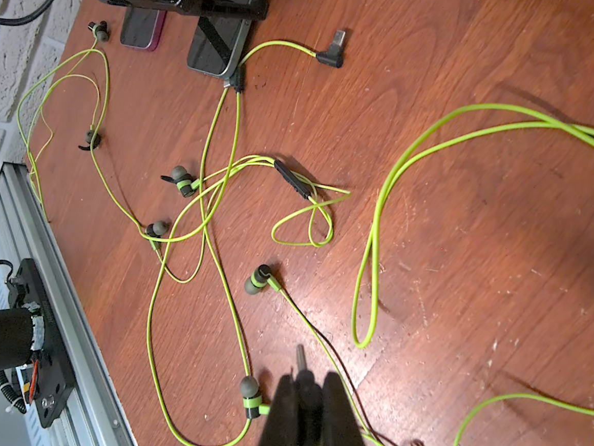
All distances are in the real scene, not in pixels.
* **Euclidean distance the point at (308, 135) to the point at (9, 270):** 0.498 m.
* **Euclidean distance the point at (292, 237) to the point at (568, 109):** 0.159 m.
* **Euclidean distance the point at (578, 443) to the point at (368, 124):** 0.166 m.
* **farther of the point at (578, 443) and the point at (308, 135):** The point at (308, 135).
* **larger camera distance the point at (568, 109) or the point at (368, 124):** The point at (368, 124).
* **camera depth of the point at (292, 237):** 0.229 m.
